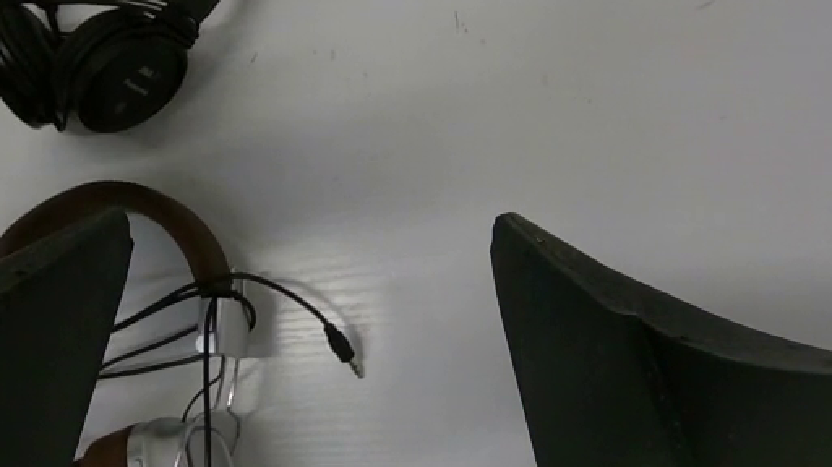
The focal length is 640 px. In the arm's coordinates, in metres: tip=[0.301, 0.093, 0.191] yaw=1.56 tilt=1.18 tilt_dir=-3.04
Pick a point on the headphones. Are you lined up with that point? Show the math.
Headphones: pixel (111, 72)
Spot straight below the gripper: (417, 284)
Offset right in the picture ~ -0.139 m
Offset up in the picture ~ 0.101 m
Picture right, in the arm's axes = (cos(yaw), sin(yaw)) = (cos(1.56), sin(1.56)) = (0.011, 1.000)
Picture up, in the arm's axes = (-sin(yaw), cos(yaw)) = (-1.000, 0.011)
Move = offset right * picture right + offset up * picture up = -0.139 * (0.011, 1.000) + 0.101 * (-1.000, 0.011) = (-0.103, -0.138) m
Target = tip + move = (0.301, 0.093) + (-0.103, -0.138) = (0.198, -0.045) m
Length of the move = sqrt((-0.103)**2 + (-0.138)**2) = 0.172 m
Lined up (within 0.02 m)? 0.172 >= 0.02, so no
